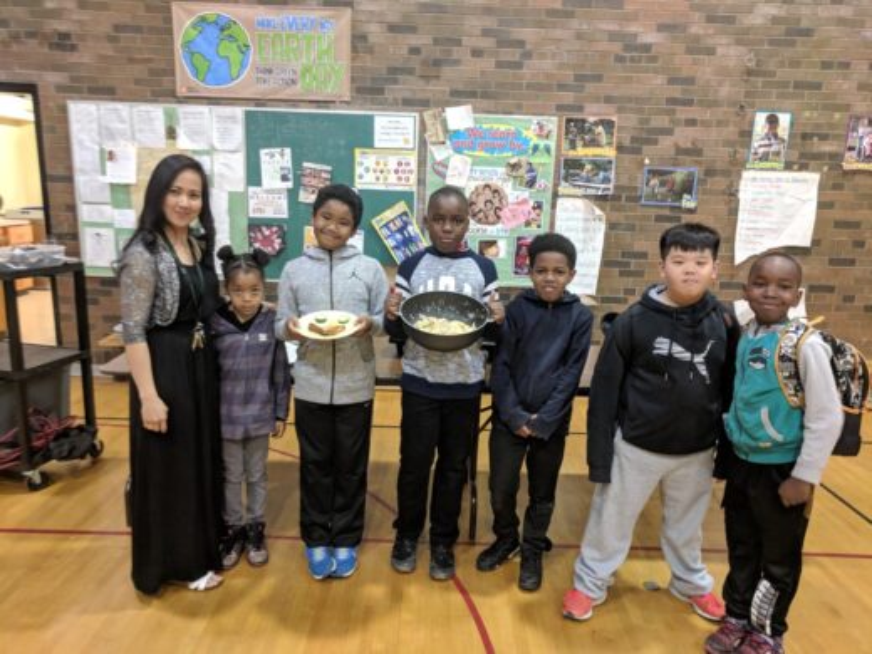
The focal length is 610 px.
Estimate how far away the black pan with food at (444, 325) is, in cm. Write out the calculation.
Opposite edges: (399, 315), (490, 315)
True size ≈ 32.4 cm
Size in pixels = 490 - 399 = 91 px
Distance = focal length * true size / size in pixels = 610 * 32.4 / 91 = 217.2 cm
